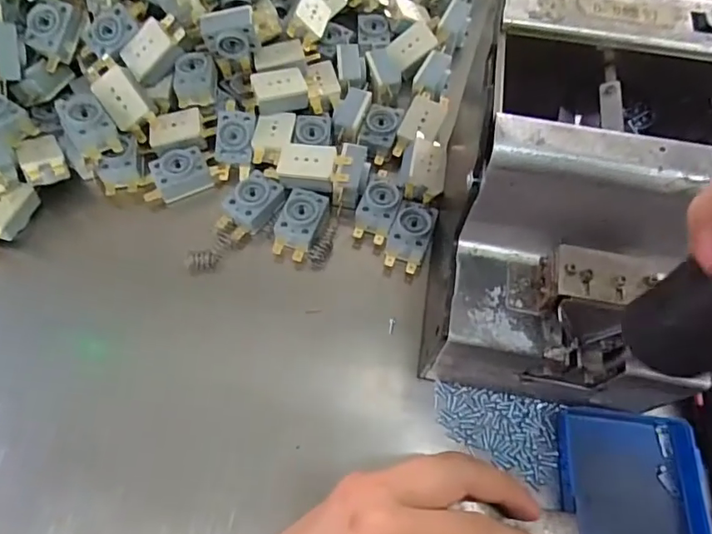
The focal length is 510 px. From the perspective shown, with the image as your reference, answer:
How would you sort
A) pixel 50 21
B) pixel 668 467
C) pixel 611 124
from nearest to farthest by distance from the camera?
pixel 611 124
pixel 668 467
pixel 50 21

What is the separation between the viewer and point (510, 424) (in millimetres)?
295

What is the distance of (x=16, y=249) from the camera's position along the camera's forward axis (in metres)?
0.35

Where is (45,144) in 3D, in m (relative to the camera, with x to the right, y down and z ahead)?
(-0.219, -0.087, 0.354)

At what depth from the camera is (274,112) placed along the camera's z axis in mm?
376

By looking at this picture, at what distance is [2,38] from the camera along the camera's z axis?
34.0 centimetres

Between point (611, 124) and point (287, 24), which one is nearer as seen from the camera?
point (611, 124)

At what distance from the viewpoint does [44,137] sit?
0.36m

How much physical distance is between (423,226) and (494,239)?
7.9 cm

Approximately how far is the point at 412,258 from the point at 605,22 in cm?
16.4

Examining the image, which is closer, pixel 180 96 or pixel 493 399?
pixel 493 399

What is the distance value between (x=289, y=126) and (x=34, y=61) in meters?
0.19

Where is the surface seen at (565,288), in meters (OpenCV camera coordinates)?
(0.092, 0.009, 0.224)

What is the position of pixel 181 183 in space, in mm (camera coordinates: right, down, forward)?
(-122, -59, 354)

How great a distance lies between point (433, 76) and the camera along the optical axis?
0.39 meters

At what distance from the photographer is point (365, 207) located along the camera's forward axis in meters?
0.34

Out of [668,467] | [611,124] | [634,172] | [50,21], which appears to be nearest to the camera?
[634,172]

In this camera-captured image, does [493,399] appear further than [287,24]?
No

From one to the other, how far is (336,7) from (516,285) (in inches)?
11.82

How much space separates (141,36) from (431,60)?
8.43 inches

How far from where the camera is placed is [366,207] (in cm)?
34.2

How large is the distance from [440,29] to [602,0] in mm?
177

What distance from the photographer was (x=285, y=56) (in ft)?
1.25
